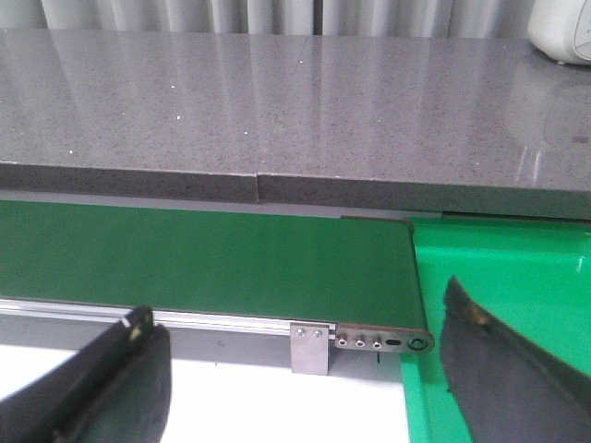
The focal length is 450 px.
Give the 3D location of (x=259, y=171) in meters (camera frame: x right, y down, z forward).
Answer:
(-0.040, -0.048, 0.548)

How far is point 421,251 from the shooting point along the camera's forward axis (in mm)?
565

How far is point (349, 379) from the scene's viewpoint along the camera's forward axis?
42.3cm

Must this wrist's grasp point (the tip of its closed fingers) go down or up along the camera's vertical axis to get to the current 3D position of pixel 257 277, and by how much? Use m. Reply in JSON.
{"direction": "down", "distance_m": 0.031}

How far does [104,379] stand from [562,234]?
1.910 feet

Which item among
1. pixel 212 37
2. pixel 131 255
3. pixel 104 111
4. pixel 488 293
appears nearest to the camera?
pixel 131 255

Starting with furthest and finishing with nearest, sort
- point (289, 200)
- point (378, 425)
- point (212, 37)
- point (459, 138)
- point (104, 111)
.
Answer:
point (212, 37) → point (104, 111) → point (459, 138) → point (289, 200) → point (378, 425)

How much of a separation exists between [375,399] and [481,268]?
0.225 m

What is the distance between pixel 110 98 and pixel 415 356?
0.612 meters

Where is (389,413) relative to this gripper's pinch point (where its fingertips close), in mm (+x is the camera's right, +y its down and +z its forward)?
(80, 143, 279)

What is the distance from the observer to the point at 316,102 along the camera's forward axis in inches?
28.56

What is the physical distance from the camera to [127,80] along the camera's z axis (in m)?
0.814

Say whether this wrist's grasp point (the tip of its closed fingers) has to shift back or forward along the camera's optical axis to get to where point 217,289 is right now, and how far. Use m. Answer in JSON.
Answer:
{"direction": "forward", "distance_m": 0.303}

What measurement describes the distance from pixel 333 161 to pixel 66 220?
1.035ft

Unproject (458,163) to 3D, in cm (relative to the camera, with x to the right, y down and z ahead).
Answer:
(20.3, -5.7, 55.7)

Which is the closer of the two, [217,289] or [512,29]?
[217,289]

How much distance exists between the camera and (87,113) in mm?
694

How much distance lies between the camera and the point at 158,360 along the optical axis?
0.355 ft

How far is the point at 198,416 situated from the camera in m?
0.397

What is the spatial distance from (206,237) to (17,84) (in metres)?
0.563

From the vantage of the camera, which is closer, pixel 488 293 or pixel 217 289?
pixel 217 289

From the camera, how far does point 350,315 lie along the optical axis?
39.4 cm

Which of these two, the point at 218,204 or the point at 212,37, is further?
the point at 212,37

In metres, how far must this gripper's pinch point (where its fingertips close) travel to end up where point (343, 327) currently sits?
0.278

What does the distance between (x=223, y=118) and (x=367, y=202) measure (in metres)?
0.264

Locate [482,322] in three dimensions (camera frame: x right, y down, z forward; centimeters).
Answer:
(4.0, 2.4, 9.6)

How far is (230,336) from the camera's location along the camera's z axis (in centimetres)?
46.5
